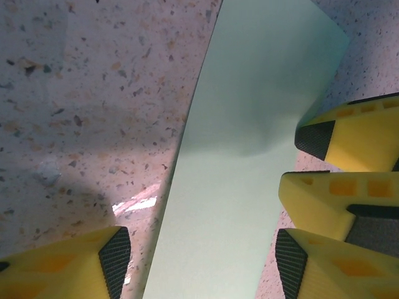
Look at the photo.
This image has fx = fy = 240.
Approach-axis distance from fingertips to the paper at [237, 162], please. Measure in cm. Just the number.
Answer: 4.6
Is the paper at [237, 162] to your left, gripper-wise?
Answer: no
